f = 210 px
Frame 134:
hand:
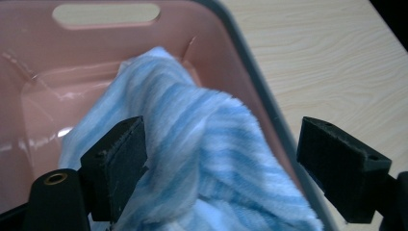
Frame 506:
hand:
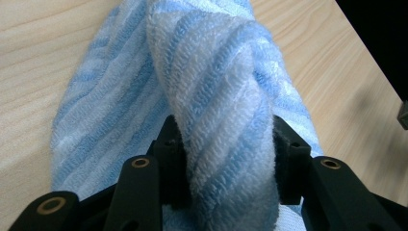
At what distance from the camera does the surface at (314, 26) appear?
0.245 m
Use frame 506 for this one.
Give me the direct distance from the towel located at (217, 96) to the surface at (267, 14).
0.176 m
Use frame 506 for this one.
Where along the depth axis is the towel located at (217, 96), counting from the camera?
0.078 m
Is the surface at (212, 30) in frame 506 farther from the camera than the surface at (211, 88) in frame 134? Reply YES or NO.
NO
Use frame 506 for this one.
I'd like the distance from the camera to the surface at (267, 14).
0.213 m
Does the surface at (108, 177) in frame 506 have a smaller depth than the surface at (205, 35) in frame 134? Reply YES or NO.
YES
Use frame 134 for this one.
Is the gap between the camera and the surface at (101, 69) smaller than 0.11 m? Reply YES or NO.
NO
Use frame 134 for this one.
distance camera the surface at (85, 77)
0.213 m
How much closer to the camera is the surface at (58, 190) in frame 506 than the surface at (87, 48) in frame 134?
0.110 m
